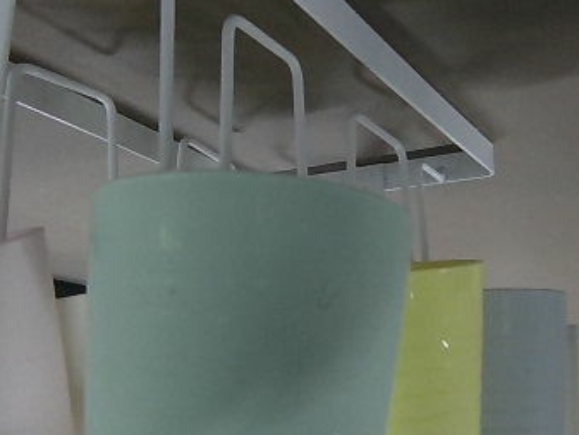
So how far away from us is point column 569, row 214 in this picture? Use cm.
47 cm
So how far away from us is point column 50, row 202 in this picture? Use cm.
48 cm
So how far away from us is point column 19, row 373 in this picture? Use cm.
22 cm
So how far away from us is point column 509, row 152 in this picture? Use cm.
37 cm
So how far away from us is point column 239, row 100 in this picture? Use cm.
32 cm
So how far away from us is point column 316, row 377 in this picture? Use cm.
16 cm
